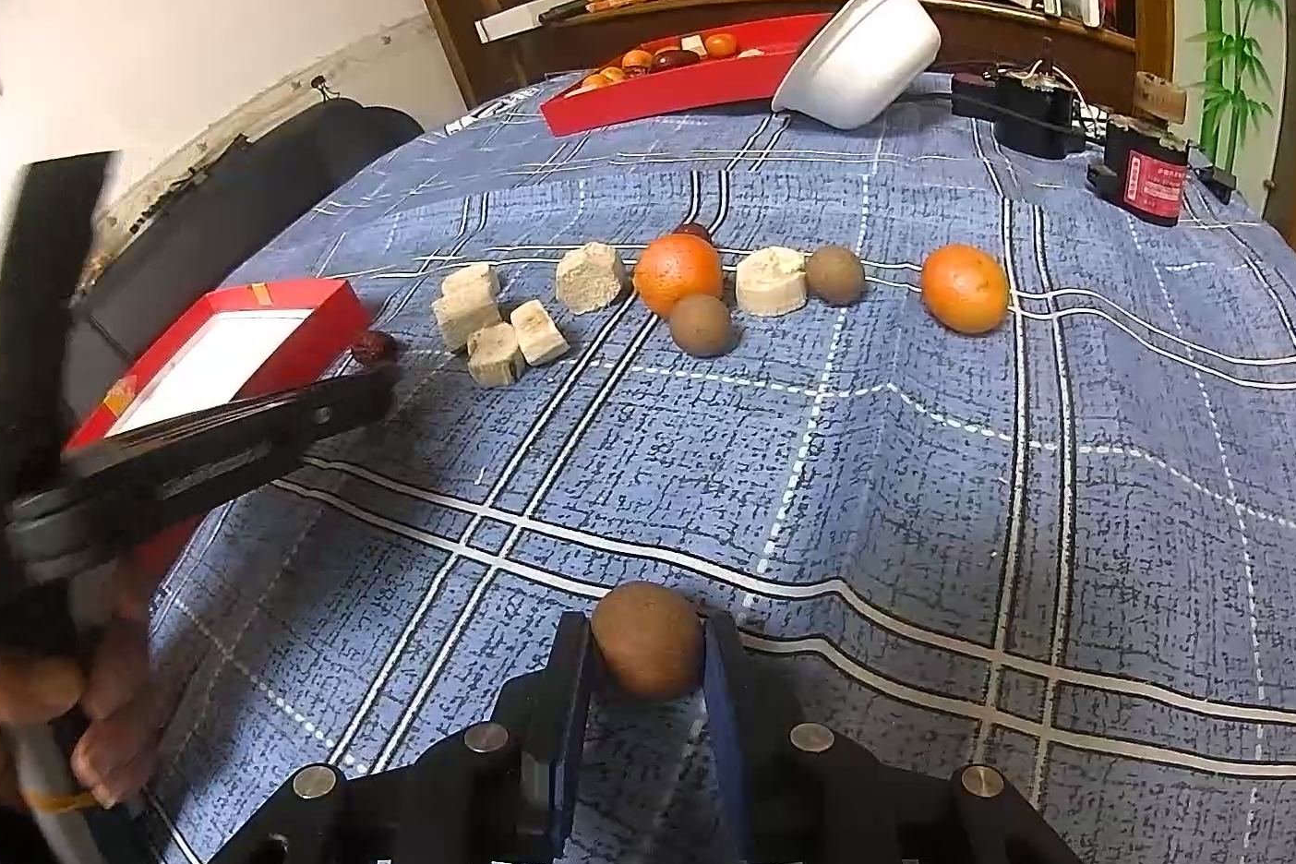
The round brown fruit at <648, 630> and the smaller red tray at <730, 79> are 413 mm apart.
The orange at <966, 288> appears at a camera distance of 158 mm.
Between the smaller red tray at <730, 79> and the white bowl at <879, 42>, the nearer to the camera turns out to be the white bowl.
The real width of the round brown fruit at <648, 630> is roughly 21 mm.
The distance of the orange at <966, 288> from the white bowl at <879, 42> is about 209 mm.
